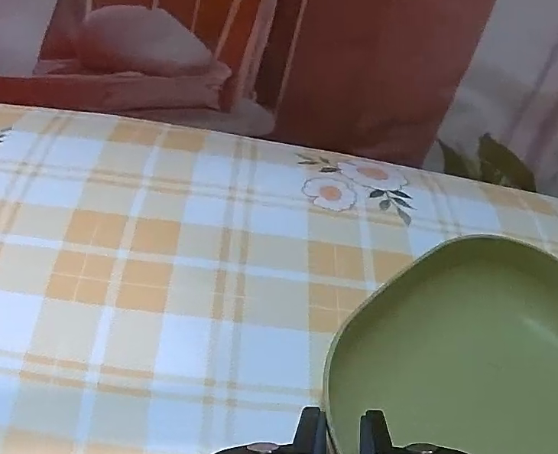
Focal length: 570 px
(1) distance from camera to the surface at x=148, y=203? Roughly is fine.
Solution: About 10 in
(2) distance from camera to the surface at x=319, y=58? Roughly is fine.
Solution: About 14 in
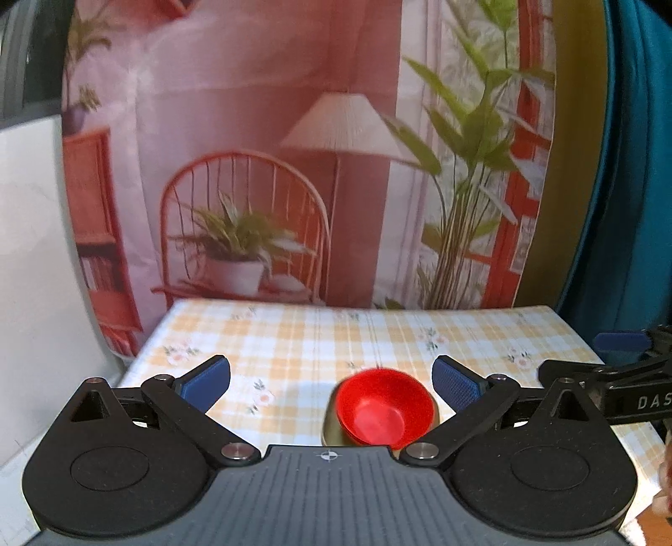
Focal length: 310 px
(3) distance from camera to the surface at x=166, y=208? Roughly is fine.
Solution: About 26 in
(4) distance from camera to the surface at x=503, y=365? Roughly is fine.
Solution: About 20 in
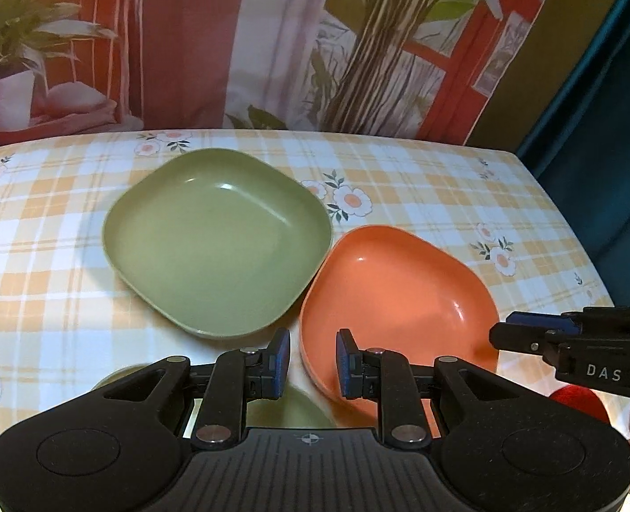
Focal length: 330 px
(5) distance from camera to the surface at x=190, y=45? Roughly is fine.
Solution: About 12 in
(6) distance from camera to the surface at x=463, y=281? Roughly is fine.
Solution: About 10 in
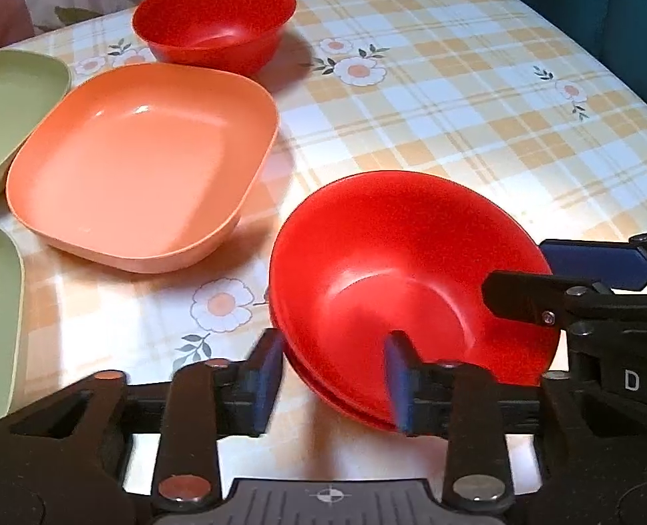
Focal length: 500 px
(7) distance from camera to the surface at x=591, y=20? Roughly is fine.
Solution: About 16 in
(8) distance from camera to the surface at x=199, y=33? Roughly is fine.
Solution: About 14 in
